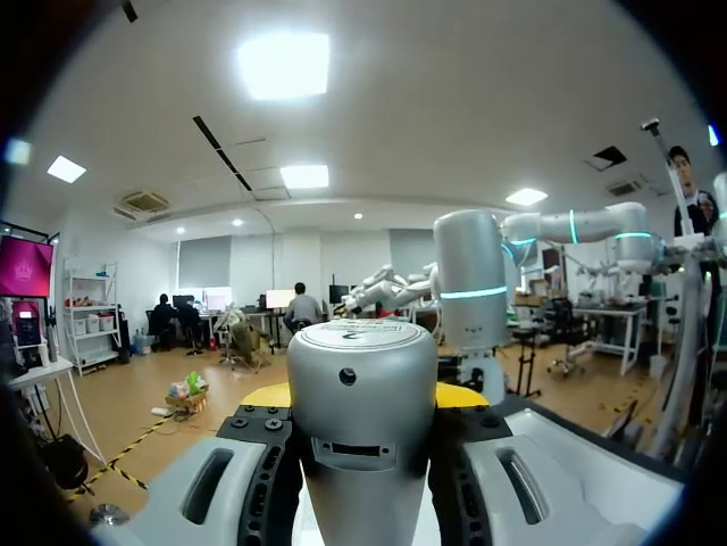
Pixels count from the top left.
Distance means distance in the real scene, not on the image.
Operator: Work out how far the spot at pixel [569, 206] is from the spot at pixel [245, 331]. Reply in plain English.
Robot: 6.27 meters
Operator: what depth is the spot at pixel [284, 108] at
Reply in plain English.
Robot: I'd estimate 1.53 meters.
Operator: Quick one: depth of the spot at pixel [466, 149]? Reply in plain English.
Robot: Estimated at 2.28 meters.
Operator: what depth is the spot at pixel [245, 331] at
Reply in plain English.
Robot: The camera is 2.98 meters from the spot at pixel [245, 331].
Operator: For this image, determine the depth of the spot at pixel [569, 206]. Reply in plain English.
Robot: Somewhere near 3.49 meters.
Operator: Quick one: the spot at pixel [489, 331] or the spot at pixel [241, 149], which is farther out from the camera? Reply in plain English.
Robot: It would be the spot at pixel [241, 149].
